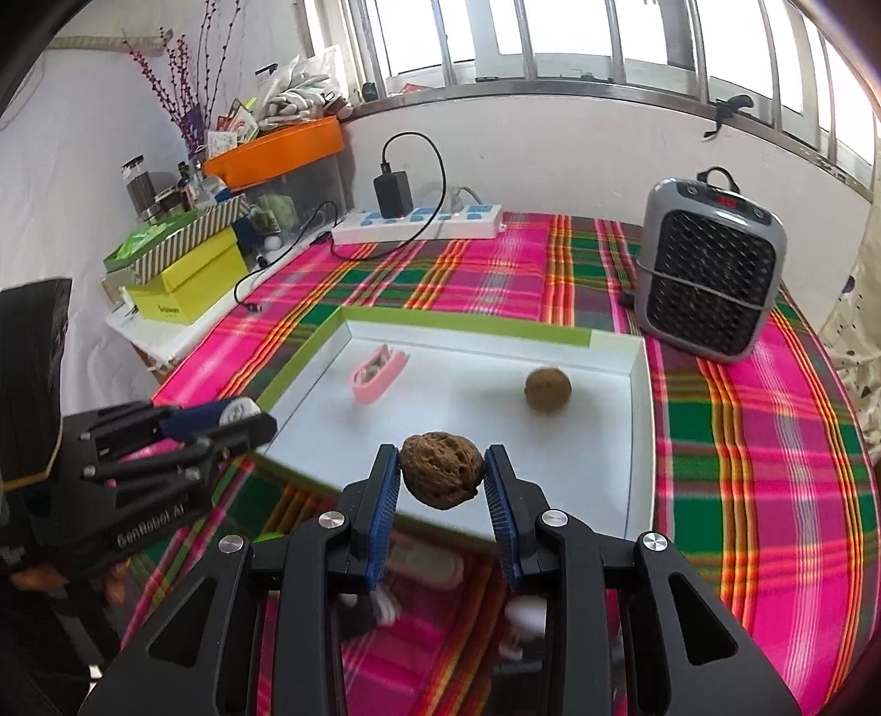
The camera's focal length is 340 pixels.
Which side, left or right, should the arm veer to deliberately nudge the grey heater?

Right.

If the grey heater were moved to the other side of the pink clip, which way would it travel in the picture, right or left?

Left.

